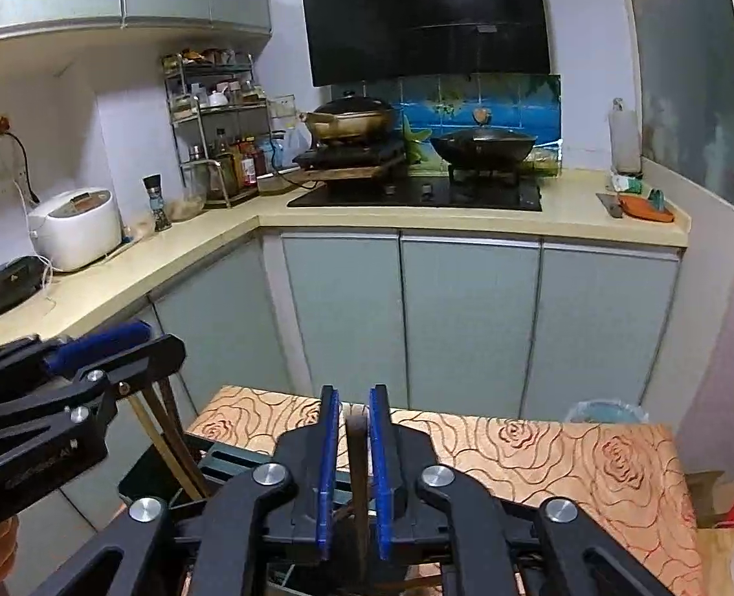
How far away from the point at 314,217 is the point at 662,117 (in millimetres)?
1096

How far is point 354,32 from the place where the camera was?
118.0 cm

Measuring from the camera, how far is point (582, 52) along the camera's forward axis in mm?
1036

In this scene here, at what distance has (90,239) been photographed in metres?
0.903

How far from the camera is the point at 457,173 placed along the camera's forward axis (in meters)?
1.223

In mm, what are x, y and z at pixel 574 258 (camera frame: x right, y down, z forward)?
(505, -97, 875)

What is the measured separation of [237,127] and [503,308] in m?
1.177

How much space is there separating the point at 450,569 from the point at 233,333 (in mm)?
1131

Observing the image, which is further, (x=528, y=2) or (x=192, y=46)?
(x=192, y=46)

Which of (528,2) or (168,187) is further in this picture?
(168,187)

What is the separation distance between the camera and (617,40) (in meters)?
0.960

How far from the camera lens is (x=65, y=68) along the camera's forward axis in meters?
0.883

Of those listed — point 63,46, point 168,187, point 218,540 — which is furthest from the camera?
point 168,187

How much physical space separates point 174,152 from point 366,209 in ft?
2.541

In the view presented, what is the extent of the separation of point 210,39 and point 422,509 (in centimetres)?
160.6

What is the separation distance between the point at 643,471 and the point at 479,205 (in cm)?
78.7

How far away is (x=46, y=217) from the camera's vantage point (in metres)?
0.795

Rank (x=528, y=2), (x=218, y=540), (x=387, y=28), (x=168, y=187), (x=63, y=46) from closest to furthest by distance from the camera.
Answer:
(x=218, y=540), (x=63, y=46), (x=528, y=2), (x=387, y=28), (x=168, y=187)

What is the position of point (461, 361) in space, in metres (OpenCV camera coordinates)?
(0.277, 0.184, 1.132)

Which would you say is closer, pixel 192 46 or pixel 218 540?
pixel 218 540

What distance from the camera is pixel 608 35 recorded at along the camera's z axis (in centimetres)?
96.4

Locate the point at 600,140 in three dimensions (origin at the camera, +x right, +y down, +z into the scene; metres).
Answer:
(0.838, -0.561, 1.165)

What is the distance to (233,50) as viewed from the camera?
1.294 metres
